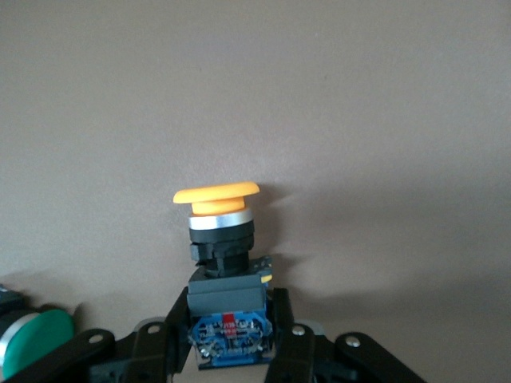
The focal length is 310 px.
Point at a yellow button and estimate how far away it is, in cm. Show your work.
Location: (217, 199)
Edges: (215, 185), (218, 213)
Span in pixels = sqrt((218 - 215)**2 + (213 - 185)**2) = 28 px
Physical span ~ 1.3 cm
Distance from the camera = focal length * physical span / span in pixels = 310 * 1.3 / 28 = 14.4 cm
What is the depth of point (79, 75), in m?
0.186
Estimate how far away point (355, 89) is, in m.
0.157
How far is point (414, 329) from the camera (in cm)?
15.0
